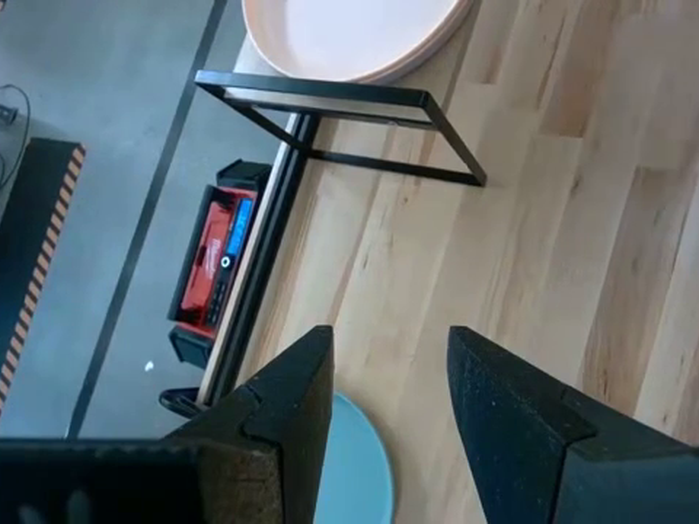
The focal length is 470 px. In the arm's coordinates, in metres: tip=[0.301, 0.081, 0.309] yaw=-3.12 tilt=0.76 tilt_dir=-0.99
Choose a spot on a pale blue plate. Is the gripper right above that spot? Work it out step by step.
Pale blue plate: at (356, 488)
Going straight down, the gripper lands at: (545, 384)
Offset right in the picture ≈ -0.173 m
Offset up in the picture ≈ -0.090 m
Picture right, in the arm's axes = (cos(yaw), sin(yaw)) = (cos(-3.12), sin(-3.12)) = (-1.000, -0.022)
Picture up, in the arm's axes = (-sin(yaw), cos(yaw)) = (0.022, -1.000)
Move = offset right × picture right + offset up × picture up = -0.173 × (-1.000, -0.022) + (-0.090) × (0.022, -1.000) = (0.171, 0.094) m
Target = tip + move = (0.301, 0.081) + (0.171, 0.094) = (0.472, 0.175) m
Length of the move = √(0.171² + 0.094²) = 0.195 m
Lined up (within 0.02 m)? 0.195 ≥ 0.02, so no
